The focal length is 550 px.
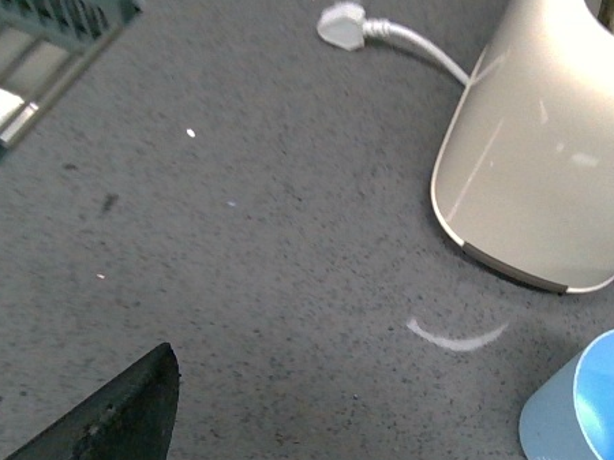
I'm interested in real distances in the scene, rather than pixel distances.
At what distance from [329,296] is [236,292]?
5.6cm

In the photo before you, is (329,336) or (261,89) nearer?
(329,336)

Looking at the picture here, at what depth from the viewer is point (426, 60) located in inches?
17.56

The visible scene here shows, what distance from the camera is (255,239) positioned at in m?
0.347

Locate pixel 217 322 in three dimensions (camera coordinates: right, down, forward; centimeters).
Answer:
(-5.1, 5.4, 31.7)

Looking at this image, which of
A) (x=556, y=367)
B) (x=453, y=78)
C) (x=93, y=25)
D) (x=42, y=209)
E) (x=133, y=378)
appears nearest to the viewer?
(x=133, y=378)

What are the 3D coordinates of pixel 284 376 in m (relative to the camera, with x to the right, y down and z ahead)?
(-0.012, 0.082, 0.304)

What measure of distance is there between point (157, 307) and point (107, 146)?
0.124m

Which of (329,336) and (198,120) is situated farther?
(198,120)

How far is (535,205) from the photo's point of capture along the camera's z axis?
0.915 ft

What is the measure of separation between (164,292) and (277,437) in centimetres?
10.7

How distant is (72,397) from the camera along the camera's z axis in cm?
29.0

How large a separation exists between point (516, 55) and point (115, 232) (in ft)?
0.811

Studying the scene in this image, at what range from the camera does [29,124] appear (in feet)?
1.256

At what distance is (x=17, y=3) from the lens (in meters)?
0.504

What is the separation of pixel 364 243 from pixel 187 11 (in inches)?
9.75

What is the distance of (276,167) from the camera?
0.378 meters

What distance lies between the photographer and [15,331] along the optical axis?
307 mm

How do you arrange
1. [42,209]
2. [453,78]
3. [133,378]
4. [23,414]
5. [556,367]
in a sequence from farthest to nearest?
1. [453,78]
2. [42,209]
3. [556,367]
4. [23,414]
5. [133,378]

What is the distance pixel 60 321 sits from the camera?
0.311 metres

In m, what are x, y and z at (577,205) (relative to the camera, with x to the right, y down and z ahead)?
(0.136, -0.013, 0.265)

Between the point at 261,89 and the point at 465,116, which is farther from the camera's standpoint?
the point at 261,89

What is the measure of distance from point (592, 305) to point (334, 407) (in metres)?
0.186
